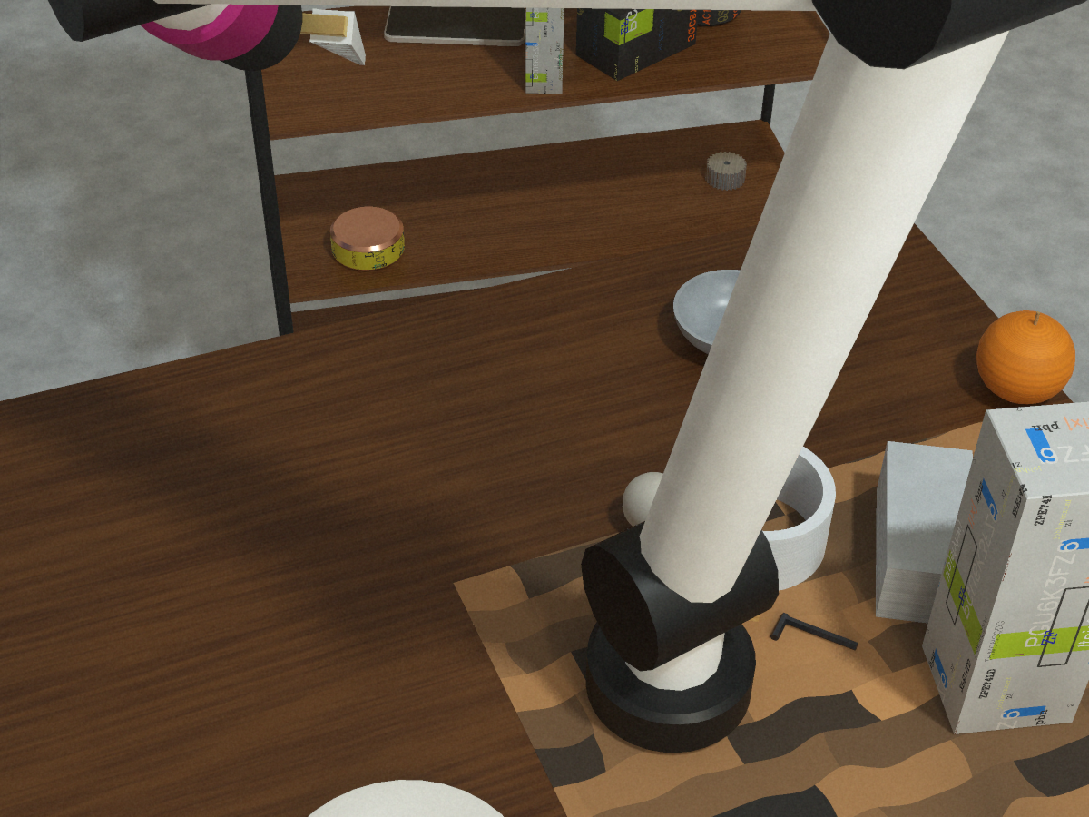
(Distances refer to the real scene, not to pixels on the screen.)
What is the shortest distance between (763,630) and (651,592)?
0.558ft

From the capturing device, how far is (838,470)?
1105 millimetres

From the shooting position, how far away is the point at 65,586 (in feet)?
3.362

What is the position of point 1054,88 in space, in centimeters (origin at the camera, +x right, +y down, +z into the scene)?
(93.7, -58.7, 304.1)

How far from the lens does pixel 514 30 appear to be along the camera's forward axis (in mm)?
1867

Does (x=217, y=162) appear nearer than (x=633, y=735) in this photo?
No

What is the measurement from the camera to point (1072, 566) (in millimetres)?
858

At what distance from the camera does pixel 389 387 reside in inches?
45.64

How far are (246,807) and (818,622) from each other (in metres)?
0.357

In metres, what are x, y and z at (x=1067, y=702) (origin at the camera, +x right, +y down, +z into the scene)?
(0.298, 0.167, 0.944)

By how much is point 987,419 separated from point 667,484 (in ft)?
0.584

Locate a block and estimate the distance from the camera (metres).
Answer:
(916, 525), 1.008 metres

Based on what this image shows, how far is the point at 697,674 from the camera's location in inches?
36.42

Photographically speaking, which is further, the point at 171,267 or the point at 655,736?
the point at 171,267

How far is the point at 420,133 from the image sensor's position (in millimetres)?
2912

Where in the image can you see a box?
(1017, 575)

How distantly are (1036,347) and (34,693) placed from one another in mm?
678

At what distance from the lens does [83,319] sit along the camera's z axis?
8.340 ft
